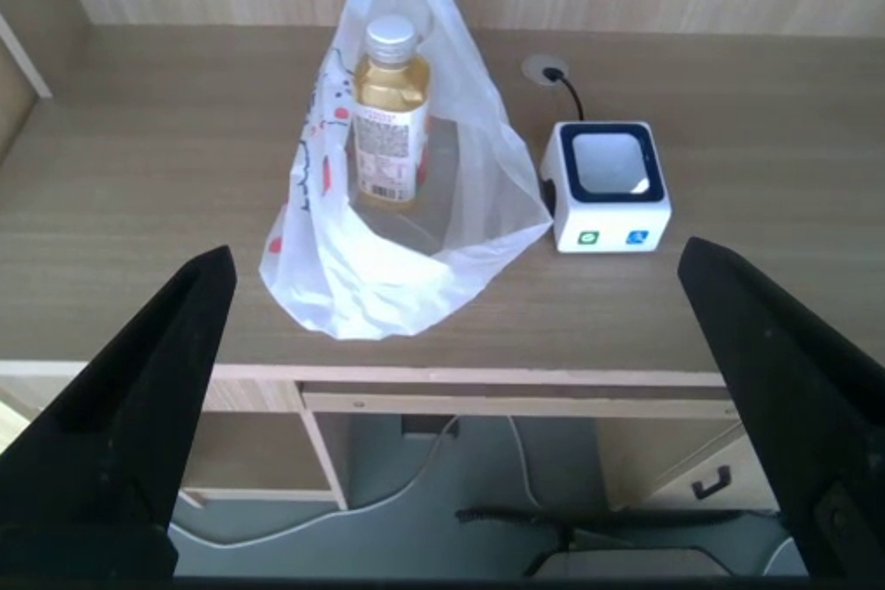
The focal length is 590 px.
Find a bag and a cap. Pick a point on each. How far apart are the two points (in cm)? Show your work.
Bag: pixel (363, 285), depth: about 42.7 cm
Cap: pixel (391, 32), depth: about 43.5 cm
Gap in the image plane: about 19.1 cm
Depth gap = 43.5 - 42.7 = 0.8 cm
Distance = sqrt(gap in the image plane^2 + depth gap^2) = sqrt(19.1^2 + 0.8^2) = 19.1 cm
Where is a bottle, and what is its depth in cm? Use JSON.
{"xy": [391, 74], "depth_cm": 45.3}
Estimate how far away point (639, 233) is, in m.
0.523
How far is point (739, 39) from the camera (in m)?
0.738
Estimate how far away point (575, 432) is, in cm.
119.7
